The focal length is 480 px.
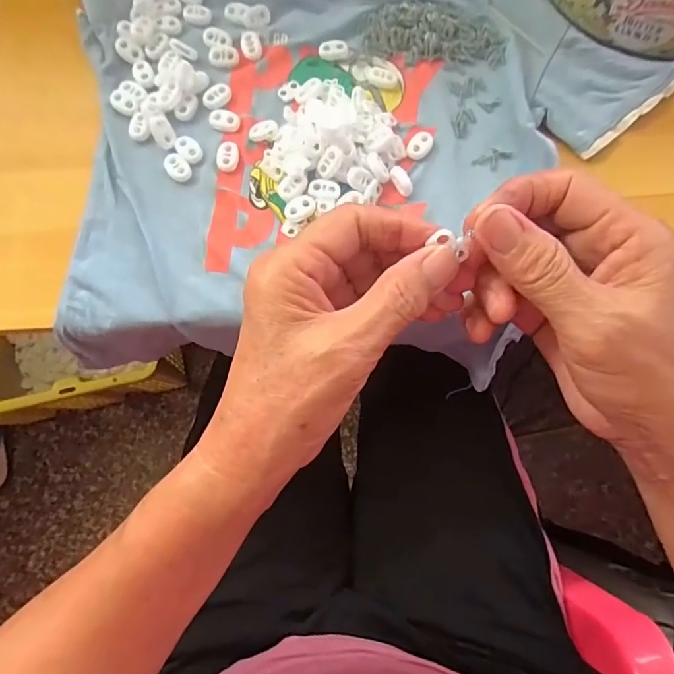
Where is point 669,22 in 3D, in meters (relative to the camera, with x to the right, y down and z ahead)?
(0.234, -0.222, 0.343)

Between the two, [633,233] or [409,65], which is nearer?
[633,233]

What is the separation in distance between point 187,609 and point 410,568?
21.6 cm

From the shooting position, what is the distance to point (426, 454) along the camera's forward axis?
0.42 m

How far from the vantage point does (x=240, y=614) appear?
0.37 m

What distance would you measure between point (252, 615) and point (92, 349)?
23.4cm

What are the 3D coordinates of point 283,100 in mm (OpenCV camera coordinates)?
(-40, -177, 360)

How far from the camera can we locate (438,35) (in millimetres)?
367

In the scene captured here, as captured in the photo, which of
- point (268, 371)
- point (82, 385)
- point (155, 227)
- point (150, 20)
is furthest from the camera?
point (82, 385)

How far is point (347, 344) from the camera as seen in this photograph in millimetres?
182

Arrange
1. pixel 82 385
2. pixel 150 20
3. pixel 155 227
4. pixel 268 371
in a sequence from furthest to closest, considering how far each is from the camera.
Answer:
pixel 82 385, pixel 150 20, pixel 155 227, pixel 268 371

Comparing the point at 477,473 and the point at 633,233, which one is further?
the point at 477,473

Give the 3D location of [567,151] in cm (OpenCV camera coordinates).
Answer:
(16.6, -13.4, 35.0)

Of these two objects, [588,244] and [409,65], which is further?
[409,65]

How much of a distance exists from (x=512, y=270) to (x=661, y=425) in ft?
0.27

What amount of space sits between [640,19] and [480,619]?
0.45 m

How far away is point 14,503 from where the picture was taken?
2.627 ft

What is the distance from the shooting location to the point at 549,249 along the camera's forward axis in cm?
19.1

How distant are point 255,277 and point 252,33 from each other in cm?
27.0

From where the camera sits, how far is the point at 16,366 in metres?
0.82

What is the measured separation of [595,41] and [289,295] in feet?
1.16

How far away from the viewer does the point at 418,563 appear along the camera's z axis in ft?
1.29

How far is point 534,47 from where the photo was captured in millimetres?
366
